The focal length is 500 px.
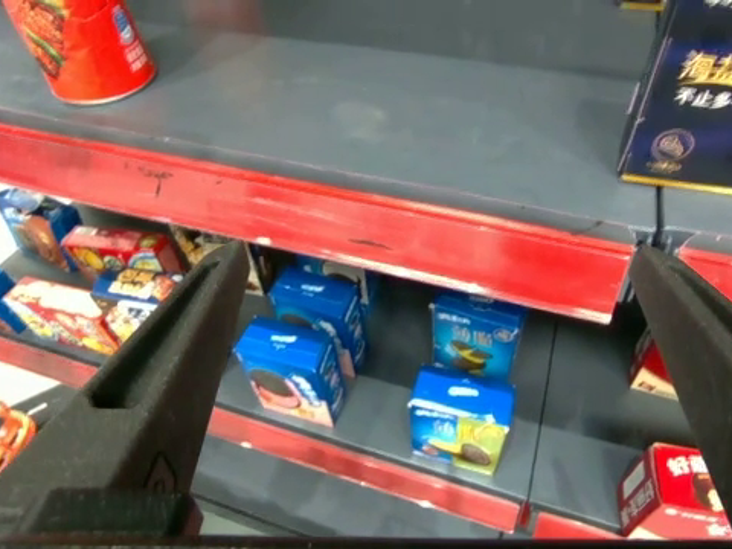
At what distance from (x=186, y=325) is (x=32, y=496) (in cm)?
3.5

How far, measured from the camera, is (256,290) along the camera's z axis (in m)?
0.745

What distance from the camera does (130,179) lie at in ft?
1.027

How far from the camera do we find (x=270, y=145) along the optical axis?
291 mm

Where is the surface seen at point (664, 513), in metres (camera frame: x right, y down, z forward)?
(0.262, 0.210, 0.424)

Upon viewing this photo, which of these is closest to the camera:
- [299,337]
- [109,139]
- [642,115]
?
[642,115]

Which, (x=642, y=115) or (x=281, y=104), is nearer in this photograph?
(x=642, y=115)

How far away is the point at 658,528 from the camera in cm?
44.5

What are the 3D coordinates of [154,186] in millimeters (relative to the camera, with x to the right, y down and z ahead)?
(-124, -52, 309)

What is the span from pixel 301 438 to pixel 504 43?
46.8 centimetres

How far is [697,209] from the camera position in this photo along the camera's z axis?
0.218 metres

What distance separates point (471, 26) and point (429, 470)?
43.9cm

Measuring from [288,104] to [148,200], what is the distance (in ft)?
0.338

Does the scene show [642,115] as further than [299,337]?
No

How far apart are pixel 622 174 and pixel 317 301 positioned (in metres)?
0.375

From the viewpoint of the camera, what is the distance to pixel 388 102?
30.9cm

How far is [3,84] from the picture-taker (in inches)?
14.12

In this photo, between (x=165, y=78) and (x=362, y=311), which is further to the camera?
(x=362, y=311)

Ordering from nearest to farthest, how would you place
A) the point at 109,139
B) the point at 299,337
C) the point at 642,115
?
the point at 642,115
the point at 109,139
the point at 299,337

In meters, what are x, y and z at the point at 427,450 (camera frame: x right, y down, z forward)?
(0.067, 0.190, 0.544)

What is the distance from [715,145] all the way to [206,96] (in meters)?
0.289

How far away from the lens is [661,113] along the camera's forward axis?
8.25 inches

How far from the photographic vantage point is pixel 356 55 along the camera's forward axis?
0.353 m
